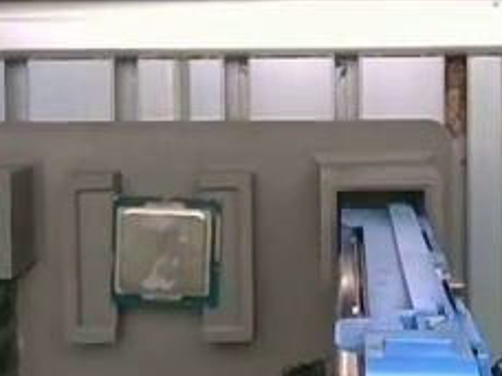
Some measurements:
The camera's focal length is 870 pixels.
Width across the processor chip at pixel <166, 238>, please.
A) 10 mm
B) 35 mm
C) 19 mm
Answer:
B
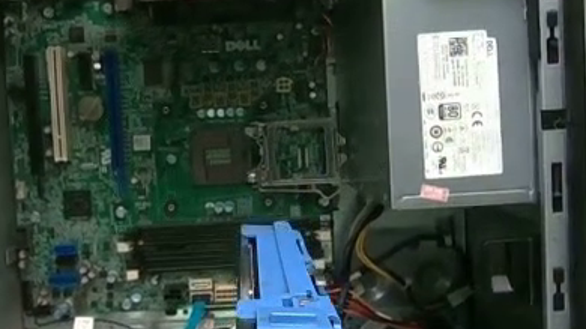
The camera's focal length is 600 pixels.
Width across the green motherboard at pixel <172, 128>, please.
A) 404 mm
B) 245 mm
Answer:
B
